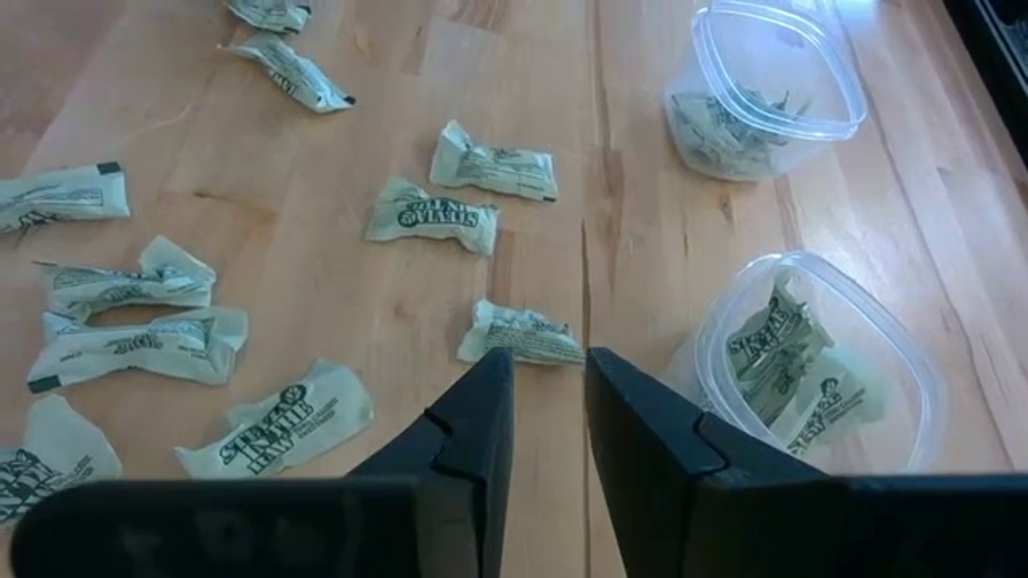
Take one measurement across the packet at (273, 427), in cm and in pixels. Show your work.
True size: about 2.4 cm
Endpoints: (258, 401), (294, 464)
Apparent size = sqrt((294 - 258)^2 + (464 - 401)^2) = 73 px
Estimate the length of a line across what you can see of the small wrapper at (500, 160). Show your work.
True size: about 5.5 cm
Endpoints: (436, 151), (552, 169)
Apparent size = sqrt((552 - 436)^2 + (169 - 151)^2) = 117 px
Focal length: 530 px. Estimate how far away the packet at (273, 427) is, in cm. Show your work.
Depth = focal length * true size / apparent size = 530 * 2.4 / 73 = 17.4 cm
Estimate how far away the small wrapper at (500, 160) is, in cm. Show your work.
Depth = focal length * true size / apparent size = 530 * 5.5 / 117 = 24.9 cm
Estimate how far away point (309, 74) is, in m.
0.234
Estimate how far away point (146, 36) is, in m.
0.228
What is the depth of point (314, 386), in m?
0.179
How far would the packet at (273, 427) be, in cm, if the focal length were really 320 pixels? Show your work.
Depth = focal length * true size / apparent size = 320 * 2.4 / 73 = 10.5 cm
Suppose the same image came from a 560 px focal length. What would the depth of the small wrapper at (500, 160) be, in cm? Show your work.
Depth = focal length * true size / apparent size = 560 * 5.5 / 117 = 26.3 cm
